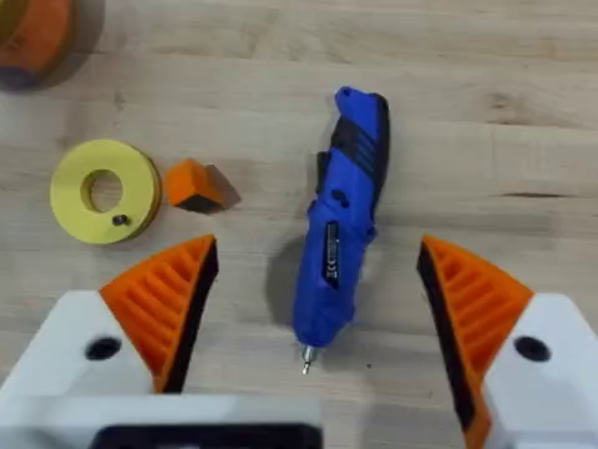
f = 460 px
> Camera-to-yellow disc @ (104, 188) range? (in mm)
about 398 mm
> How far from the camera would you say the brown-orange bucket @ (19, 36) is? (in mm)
about 342 mm
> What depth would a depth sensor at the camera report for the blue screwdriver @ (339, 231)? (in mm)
about 345 mm
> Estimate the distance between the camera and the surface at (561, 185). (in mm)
about 378 mm
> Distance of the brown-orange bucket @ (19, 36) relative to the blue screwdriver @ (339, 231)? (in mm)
about 281 mm
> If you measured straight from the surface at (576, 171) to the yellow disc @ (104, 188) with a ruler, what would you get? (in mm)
about 402 mm
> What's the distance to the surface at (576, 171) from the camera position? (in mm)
about 377 mm
